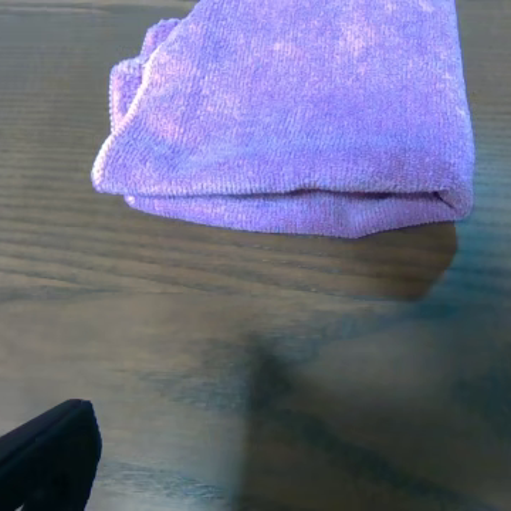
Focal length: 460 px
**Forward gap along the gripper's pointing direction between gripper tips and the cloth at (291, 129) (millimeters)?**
115 millimeters

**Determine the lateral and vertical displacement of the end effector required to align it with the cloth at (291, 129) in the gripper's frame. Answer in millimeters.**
left: 3 millimeters, up: 37 millimeters

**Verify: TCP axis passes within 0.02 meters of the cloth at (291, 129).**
no

